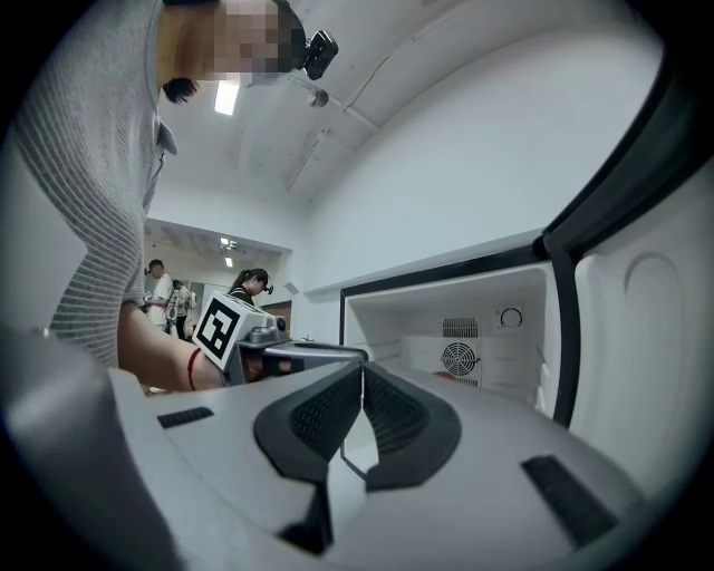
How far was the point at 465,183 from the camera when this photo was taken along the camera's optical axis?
28.92 inches

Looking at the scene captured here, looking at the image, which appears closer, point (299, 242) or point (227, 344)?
point (227, 344)

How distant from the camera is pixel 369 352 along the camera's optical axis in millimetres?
405

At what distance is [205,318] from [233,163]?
300.9 centimetres

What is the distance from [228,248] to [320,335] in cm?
394.5

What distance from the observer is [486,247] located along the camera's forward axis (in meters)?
0.659

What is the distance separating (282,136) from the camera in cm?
160.3

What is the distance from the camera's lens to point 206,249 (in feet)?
13.064

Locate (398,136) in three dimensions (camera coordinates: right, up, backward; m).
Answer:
(0.338, 1.270, -1.190)

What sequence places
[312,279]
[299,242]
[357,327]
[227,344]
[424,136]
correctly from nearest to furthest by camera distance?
[227,344] < [357,327] < [424,136] < [312,279] < [299,242]

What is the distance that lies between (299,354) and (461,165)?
1128 millimetres

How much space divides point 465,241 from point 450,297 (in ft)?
2.003

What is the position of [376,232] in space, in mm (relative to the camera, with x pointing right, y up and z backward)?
(124, 372, -1247)

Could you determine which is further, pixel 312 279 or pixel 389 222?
pixel 312 279

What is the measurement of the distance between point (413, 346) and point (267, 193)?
274.6 centimetres

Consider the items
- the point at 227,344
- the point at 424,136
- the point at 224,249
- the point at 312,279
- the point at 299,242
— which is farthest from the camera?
the point at 224,249

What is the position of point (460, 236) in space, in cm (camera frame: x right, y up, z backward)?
(49.3, 21.9, -74.7)

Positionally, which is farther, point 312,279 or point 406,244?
point 312,279

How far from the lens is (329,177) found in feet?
7.241

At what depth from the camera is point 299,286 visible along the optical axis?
90.62 inches

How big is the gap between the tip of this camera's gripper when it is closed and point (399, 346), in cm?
41.4

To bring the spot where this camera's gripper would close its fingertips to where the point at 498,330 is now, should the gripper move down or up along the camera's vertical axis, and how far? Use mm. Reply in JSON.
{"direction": "down", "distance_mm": 54}

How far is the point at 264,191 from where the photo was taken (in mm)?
2146

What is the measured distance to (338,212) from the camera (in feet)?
5.858

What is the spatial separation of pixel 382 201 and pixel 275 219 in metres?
1.729

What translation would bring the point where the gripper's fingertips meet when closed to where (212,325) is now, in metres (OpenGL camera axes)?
(-0.152, 0.006, -0.038)

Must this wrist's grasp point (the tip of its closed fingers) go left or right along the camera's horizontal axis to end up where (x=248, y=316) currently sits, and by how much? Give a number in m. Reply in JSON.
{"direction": "left", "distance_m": 0.109}
